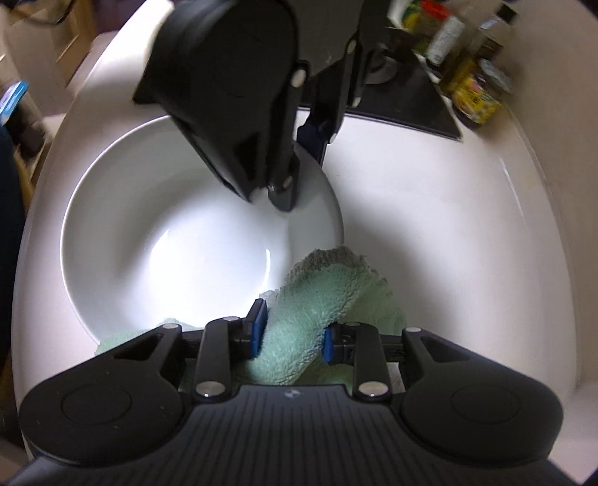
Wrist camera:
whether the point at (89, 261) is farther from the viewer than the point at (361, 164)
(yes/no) No
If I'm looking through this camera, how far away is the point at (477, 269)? Roughly 26.6 cm
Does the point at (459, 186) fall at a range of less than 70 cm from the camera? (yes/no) Yes
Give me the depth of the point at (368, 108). Roughly 30.6 cm
